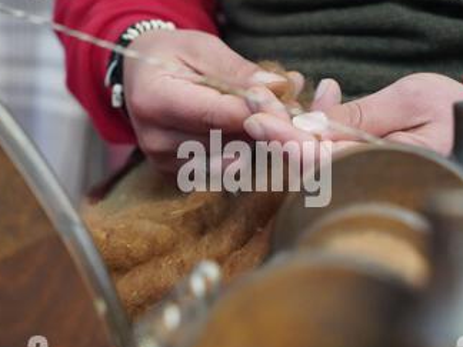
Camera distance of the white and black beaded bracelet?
82.2 cm

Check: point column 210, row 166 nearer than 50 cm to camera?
no

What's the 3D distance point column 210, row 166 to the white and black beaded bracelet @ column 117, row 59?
13.7 cm

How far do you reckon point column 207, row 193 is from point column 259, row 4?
22.0 cm

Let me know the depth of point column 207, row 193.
69.7 cm

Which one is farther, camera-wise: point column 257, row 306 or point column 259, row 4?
point column 259, row 4

